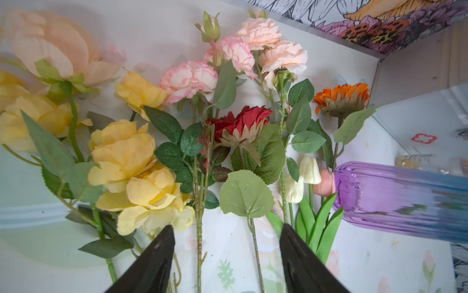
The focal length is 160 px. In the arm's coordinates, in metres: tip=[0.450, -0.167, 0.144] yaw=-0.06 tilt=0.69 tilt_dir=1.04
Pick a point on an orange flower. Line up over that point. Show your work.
Orange flower: pixel (341, 99)
Where the gripper would land: (195, 197)
Error right in the image ≈ 0.232 m
Error up in the image ≈ 0.140 m
Image right, in the arm's axes = (cos(yaw), sin(yaw)) = (cos(-0.06), sin(-0.06)) = (0.998, -0.060)
Image up, in the arm's axes = (-sin(yaw), cos(yaw)) = (0.060, 0.998)
Move = error right * image right + error up * image up = 0.232 * (0.998, -0.060) + 0.140 * (0.060, 0.998) = (0.240, 0.126) m
New position = tip + move = (0.450, -0.167) + (0.240, 0.126) = (0.690, -0.041) m
Length of the move = sqrt(0.240^2 + 0.126^2) = 0.271 m
Lined up to begin with (within 0.02 m)? 0.271 >= 0.02, so no
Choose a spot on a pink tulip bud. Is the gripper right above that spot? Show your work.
Pink tulip bud: pixel (325, 182)
Where the gripper would land: (195, 197)
Error right in the image ≈ 0.207 m
Error up in the image ≈ 0.011 m
Image right, in the arm's axes = (cos(yaw), sin(yaw)) = (cos(-0.06), sin(-0.06)) = (0.998, -0.060)
Image up, in the arm's axes = (-sin(yaw), cos(yaw)) = (0.060, 0.998)
Move = error right * image right + error up * image up = 0.207 * (0.998, -0.060) + 0.011 * (0.060, 0.998) = (0.207, -0.001) m
New position = tip + move = (0.450, -0.167) + (0.207, -0.001) = (0.657, -0.168) m
Length of the move = sqrt(0.207^2 + (-0.001)^2) = 0.207 m
Lined up (within 0.02 m)? 0.207 >= 0.02, so no
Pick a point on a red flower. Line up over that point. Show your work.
Red flower: pixel (238, 127)
Where the gripper would land: (195, 197)
Error right in the image ≈ 0.038 m
Error up in the image ≈ 0.078 m
Image right, in the arm's axes = (cos(yaw), sin(yaw)) = (cos(-0.06), sin(-0.06)) = (0.998, -0.060)
Image up, in the arm's axes = (-sin(yaw), cos(yaw)) = (0.060, 0.998)
Move = error right * image right + error up * image up = 0.038 * (0.998, -0.060) + 0.078 * (0.060, 0.998) = (0.043, 0.076) m
New position = tip + move = (0.450, -0.167) + (0.043, 0.076) = (0.493, -0.091) m
Length of the move = sqrt(0.043^2 + 0.076^2) = 0.087 m
Lined up to begin with (within 0.02 m)? 0.087 >= 0.02, so no
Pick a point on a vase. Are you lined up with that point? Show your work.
Vase: pixel (404, 198)
Where the gripper would land: (195, 197)
Error right in the image ≈ 0.262 m
Error up in the image ≈ -0.003 m
Image right, in the arm's axes = (cos(yaw), sin(yaw)) = (cos(-0.06), sin(-0.06)) = (0.998, -0.060)
Image up, in the arm's axes = (-sin(yaw), cos(yaw)) = (0.060, 0.998)
Move = error right * image right + error up * image up = 0.262 * (0.998, -0.060) + (-0.003) * (0.060, 0.998) = (0.261, -0.019) m
New position = tip + move = (0.450, -0.167) + (0.261, -0.019) = (0.711, -0.186) m
Length of the move = sqrt(0.261^2 + (-0.019)^2) = 0.262 m
Lined up (within 0.02 m)? 0.262 >= 0.02, so no
